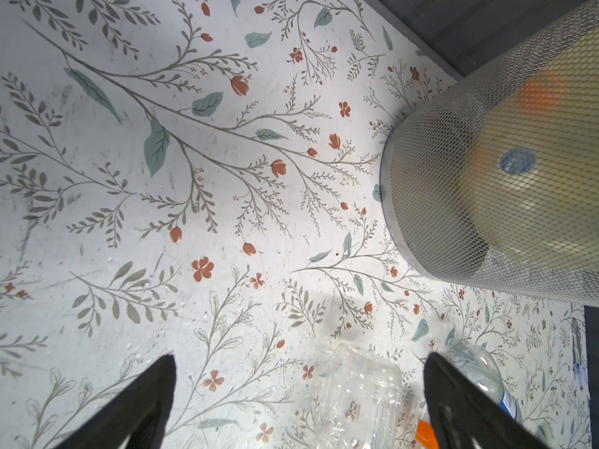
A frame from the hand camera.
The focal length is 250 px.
Would you say pixel (473,373) lies more than 60 centimetres from where the camera is? Write 1 for yes and 0 for no.
0
Would you say pixel (298,429) lies more than 43 centimetres from where the camera is? Write 1 for yes and 0 for no.
0
Would you say the bin at (521,195) lies more than 39 centimetres from where the camera is? Write 1 for yes and 0 for no.
0
Would you say pixel (299,398) lies more than 30 centimetres from where the camera is? Write 1 for yes and 0 for no.
0
Would you say pixel (80,37) lies more than 40 centimetres from where the camera is? Write 1 for yes and 0 for no.
0
